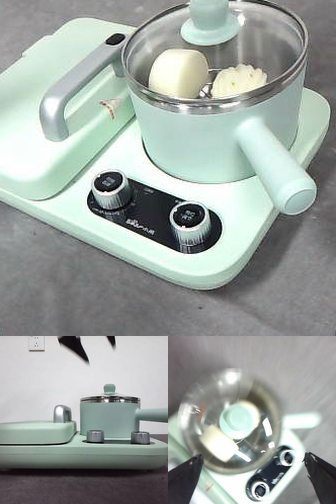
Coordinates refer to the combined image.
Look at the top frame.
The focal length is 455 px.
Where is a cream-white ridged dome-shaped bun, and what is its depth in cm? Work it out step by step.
Pixel: (240, 81)
Endpoints: (211, 89), (263, 71)
Span in the image = sqrt((263 - 211)**2 + (89 - 71)**2) = 55 px
Real span ~ 4.7 cm
Distance = focal length * real span / span in the image = 455 * 4.7 / 55 = 38.9 cm
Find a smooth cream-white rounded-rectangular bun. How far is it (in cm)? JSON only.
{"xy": [178, 73], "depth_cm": 41.0}
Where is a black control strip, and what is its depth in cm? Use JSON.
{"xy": [147, 225], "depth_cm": 39.5}
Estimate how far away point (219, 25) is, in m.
0.370
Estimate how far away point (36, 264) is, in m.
0.457
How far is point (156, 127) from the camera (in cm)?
39.0
